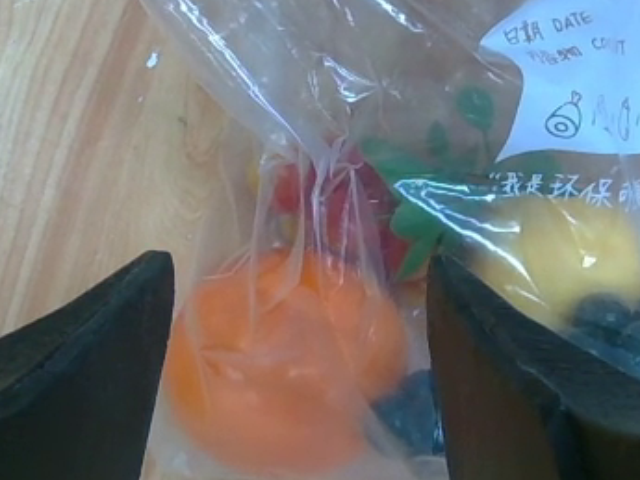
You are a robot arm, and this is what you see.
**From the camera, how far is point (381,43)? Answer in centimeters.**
roughly 17.9 centimeters

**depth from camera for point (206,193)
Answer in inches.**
roughly 11.3 inches

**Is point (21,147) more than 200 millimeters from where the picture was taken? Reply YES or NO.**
YES

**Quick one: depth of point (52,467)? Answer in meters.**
roughly 0.089 meters

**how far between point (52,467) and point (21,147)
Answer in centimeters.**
roughly 20.3 centimeters

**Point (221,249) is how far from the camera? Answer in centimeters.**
roughly 29.3 centimeters

